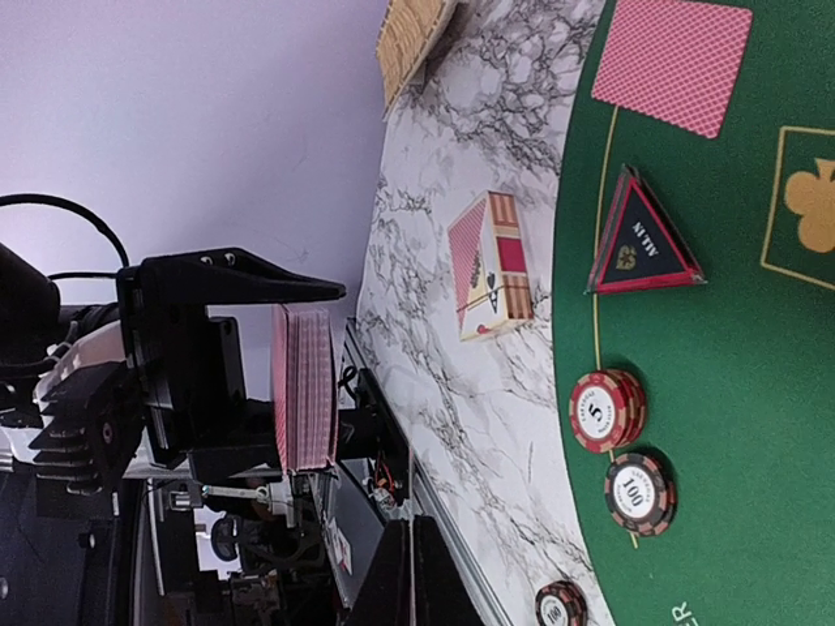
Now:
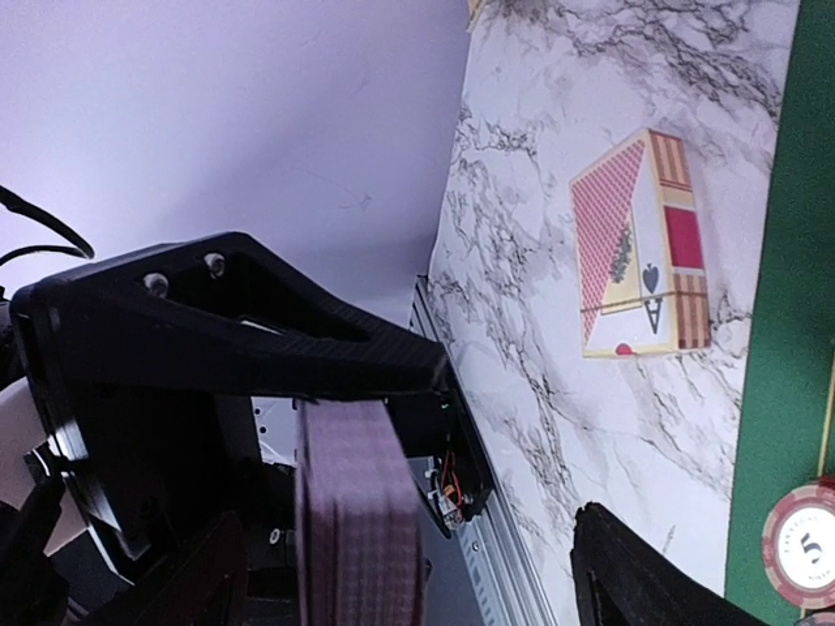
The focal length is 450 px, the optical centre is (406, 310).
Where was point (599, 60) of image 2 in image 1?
[469, 145]
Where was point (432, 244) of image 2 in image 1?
[358, 290]
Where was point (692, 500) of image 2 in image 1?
[538, 419]
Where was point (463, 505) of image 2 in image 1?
[395, 490]
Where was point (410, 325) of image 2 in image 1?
[342, 359]
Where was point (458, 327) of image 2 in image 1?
[381, 353]
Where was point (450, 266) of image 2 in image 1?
[373, 305]
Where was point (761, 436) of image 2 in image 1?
[565, 362]
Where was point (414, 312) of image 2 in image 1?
[345, 349]
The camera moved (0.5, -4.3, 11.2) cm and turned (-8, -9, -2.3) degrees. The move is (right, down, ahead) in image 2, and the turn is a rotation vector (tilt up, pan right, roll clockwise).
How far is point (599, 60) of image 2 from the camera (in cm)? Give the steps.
In image 1: (469, 145)
Lens distortion: too large to triangulate
Depth by eye ~ 20.8 cm
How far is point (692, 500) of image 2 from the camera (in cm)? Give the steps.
In image 1: (538, 419)
Lens distortion: too large to triangulate
Depth by eye ~ 14.8 cm
